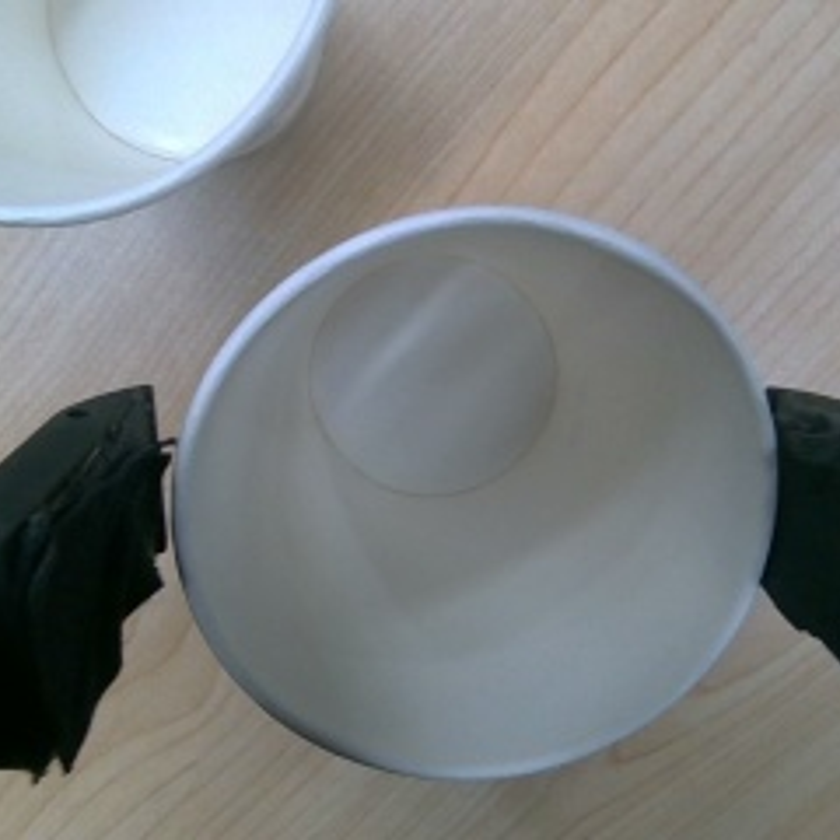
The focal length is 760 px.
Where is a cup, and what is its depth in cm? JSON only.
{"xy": [432, 463], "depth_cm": 16.9}
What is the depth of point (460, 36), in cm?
14.9
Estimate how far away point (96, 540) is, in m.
0.074
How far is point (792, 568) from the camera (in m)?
0.083
